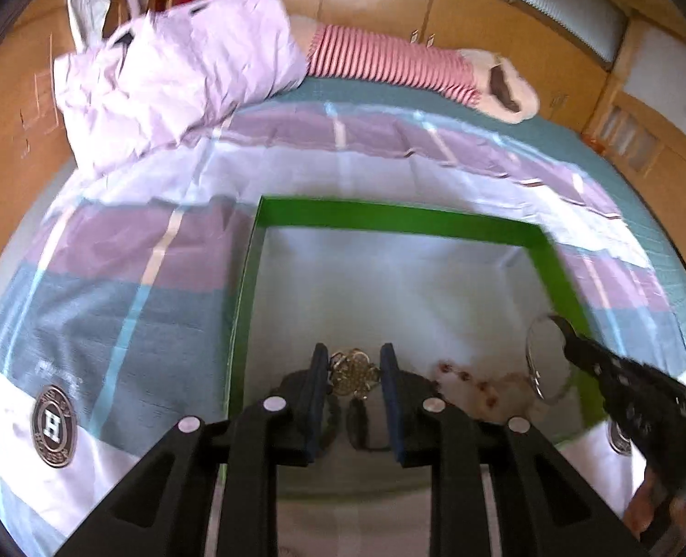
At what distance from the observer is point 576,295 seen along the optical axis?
189 mm

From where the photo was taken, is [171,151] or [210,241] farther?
[171,151]

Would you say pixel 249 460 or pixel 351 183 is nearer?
pixel 249 460

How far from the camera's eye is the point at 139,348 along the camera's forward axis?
193 mm

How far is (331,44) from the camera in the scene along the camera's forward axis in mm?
590

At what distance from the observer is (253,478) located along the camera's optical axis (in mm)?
49

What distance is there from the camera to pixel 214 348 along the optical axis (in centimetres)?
20.6

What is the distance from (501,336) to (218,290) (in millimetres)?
270

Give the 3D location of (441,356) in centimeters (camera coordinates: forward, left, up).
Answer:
(22.5, -8.3, -6.7)

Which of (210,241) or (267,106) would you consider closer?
(210,241)

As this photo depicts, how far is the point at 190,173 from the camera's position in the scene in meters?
0.33

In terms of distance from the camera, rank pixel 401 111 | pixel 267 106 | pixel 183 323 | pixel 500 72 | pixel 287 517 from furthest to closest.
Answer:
1. pixel 500 72
2. pixel 401 111
3. pixel 267 106
4. pixel 183 323
5. pixel 287 517

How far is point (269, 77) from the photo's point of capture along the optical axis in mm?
451

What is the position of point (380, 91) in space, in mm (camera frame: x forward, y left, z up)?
(626, -94, 496)

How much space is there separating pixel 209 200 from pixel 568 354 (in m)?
0.38

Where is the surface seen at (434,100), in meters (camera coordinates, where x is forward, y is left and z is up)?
(0.659, -0.256, 0.508)

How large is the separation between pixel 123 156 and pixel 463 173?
1.830 feet

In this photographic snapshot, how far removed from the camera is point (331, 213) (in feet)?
0.74

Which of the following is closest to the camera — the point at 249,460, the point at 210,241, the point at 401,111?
the point at 249,460

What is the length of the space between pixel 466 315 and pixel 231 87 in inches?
20.33

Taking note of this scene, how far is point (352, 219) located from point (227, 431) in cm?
19.1

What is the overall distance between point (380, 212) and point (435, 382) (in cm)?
14.6

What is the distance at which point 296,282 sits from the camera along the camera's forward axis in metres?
0.25
